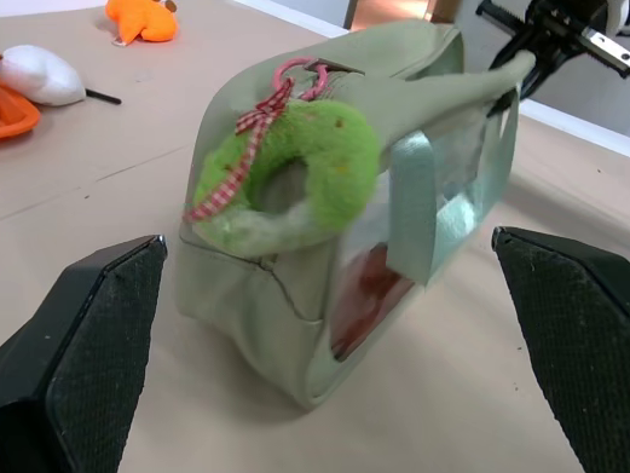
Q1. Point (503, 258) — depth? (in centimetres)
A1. Approximately 10.1 centimetres.

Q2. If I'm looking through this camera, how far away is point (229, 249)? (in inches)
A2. It's roughly 7.3 inches from the lens.

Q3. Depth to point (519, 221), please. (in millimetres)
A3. The depth is 444 millimetres.

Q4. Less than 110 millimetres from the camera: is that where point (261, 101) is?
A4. no

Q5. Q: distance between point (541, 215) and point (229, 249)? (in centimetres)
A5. My estimate is 37.2 centimetres.

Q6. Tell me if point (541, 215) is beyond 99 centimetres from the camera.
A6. no

